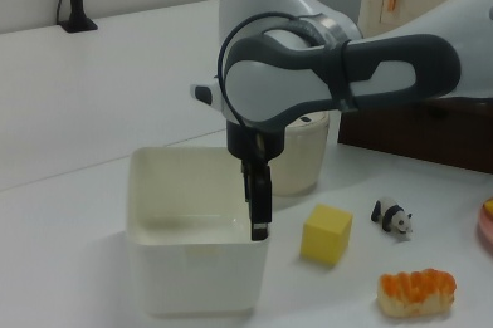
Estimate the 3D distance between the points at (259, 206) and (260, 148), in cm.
7.2
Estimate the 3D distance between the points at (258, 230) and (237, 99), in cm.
26.1
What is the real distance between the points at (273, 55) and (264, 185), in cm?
23.3
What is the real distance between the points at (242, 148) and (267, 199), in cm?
7.0
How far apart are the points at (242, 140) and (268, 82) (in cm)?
20.0
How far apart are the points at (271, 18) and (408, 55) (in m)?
0.223
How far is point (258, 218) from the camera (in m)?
0.963
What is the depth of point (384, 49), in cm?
68.8
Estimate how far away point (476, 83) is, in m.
0.682
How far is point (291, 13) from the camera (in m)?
0.836
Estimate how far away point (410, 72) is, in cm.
68.1
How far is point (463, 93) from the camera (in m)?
0.693
